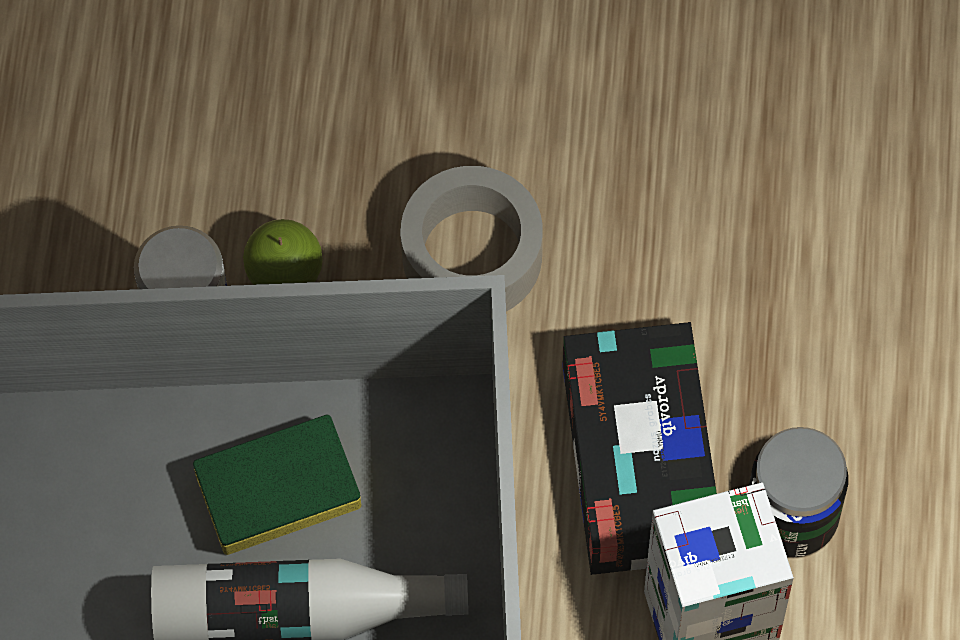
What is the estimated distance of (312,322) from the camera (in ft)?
8.66

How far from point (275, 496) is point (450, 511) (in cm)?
13.3

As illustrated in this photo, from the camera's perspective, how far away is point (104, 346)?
2667 millimetres

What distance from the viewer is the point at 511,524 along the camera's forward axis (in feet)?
8.28

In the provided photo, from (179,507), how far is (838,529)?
1.631 ft

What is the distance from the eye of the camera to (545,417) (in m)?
2.74

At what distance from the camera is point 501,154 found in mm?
2823

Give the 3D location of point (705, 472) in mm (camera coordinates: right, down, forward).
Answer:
(167, 113, 2652)

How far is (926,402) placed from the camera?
273.9cm

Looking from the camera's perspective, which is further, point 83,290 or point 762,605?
point 83,290

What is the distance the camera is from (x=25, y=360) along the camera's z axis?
8.813 feet

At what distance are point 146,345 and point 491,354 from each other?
0.855 ft

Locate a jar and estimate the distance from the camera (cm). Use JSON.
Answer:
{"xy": [803, 487], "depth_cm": 260.6}

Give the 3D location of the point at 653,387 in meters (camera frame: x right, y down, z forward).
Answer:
(0.130, 0.050, 2.678)

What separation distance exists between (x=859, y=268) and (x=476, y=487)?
348 millimetres

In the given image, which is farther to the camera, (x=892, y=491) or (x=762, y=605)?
(x=892, y=491)

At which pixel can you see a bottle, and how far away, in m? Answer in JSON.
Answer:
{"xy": [292, 599], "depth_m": 2.617}

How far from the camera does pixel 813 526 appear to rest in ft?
8.62
